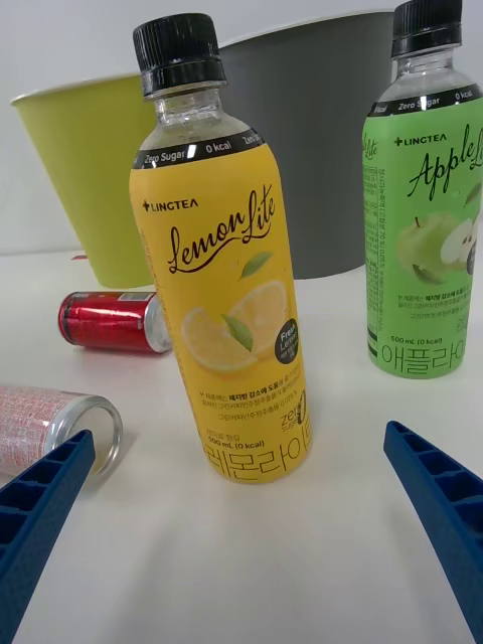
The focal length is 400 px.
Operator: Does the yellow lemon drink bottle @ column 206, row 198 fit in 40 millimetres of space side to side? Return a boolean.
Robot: false
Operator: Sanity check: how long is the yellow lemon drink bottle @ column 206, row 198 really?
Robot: 203 millimetres
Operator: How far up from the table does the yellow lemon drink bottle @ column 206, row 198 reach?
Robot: 203 millimetres
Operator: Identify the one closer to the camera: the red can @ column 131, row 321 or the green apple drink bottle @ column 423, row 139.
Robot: the green apple drink bottle
